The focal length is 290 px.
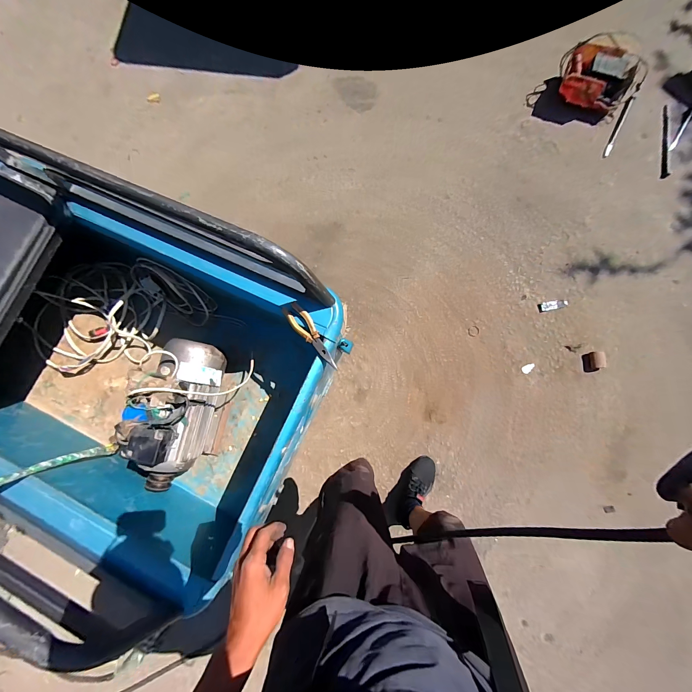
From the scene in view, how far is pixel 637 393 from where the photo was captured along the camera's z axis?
100.5cm

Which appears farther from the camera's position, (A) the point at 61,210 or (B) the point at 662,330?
(B) the point at 662,330

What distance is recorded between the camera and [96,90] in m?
1.40

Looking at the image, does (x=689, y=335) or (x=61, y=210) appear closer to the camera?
(x=61, y=210)

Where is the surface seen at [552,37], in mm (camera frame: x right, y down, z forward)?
(816, -1219, 1160)

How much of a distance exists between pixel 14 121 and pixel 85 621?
208.7cm

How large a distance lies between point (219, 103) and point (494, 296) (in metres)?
1.45

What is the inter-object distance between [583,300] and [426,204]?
70.3cm

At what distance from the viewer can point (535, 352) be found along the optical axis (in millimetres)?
1123

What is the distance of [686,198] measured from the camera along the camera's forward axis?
983 millimetres

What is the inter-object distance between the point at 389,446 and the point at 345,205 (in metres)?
1.04

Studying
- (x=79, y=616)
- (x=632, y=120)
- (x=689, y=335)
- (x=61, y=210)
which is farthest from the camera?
(x=632, y=120)

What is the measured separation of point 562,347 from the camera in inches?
43.09

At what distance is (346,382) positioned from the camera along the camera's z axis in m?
1.23

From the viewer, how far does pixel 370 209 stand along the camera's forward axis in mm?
1290

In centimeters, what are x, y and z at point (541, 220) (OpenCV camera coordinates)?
(76.0, -48.7, 113.9)

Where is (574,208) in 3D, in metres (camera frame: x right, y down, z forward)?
(0.857, -0.518, 1.102)

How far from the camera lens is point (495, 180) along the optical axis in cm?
118.3

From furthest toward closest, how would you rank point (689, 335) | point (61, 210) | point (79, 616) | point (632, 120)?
point (632, 120) > point (689, 335) > point (61, 210) > point (79, 616)

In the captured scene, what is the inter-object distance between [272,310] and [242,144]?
1062mm

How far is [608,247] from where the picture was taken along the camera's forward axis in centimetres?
106.1

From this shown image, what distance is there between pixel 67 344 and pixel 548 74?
1994mm

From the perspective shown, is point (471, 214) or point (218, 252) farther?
point (471, 214)
